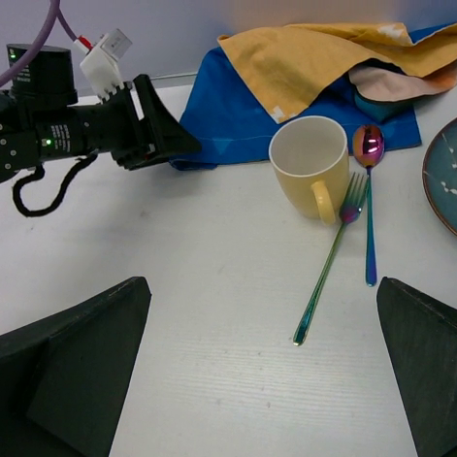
In the image, is the fork near (x=327, y=267) up or down from the yellow mug near (x=310, y=165)? Down.
left or right: the spoon near (x=370, y=214) position relative to gripper in the image? Right.
Where the spoon near (x=370, y=214) currently is, that's where the fork near (x=327, y=267) should go; what's the move in the camera's left/right, up/down and forward/back directions? Report lengths in cm. Right: 5.3 cm / up: 5.9 cm / forward: 1.8 cm.
right or left: the yellow mug near (x=310, y=165) position relative to gripper in the photo? Right.
